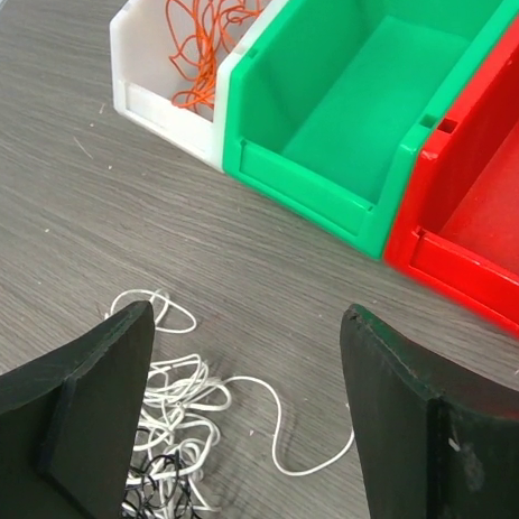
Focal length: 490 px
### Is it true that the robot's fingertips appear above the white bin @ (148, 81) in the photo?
no

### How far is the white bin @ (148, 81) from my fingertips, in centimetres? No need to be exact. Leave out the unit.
28

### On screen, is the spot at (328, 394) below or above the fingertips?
below

